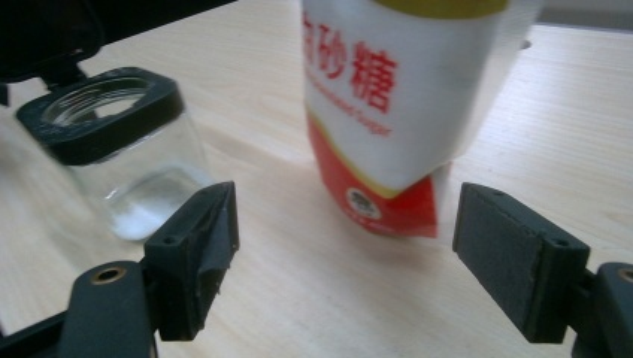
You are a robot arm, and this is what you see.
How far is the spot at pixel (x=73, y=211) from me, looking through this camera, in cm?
23.8 centimetres
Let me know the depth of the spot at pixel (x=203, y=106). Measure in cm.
33.9 centimetres
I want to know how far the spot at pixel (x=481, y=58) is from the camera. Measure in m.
0.103 metres
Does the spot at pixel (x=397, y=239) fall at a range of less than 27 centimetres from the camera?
Yep
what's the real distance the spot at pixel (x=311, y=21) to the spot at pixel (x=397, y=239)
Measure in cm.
12.8 centimetres
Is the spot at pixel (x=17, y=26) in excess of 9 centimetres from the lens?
Yep
